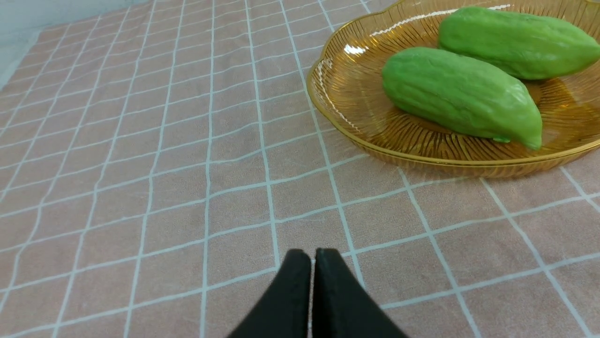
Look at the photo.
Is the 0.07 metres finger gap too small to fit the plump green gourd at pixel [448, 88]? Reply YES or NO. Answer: NO
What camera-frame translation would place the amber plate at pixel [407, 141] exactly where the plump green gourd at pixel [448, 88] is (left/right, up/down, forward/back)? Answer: Right: 0.020 metres, up: 0.033 metres, back: 0.032 metres
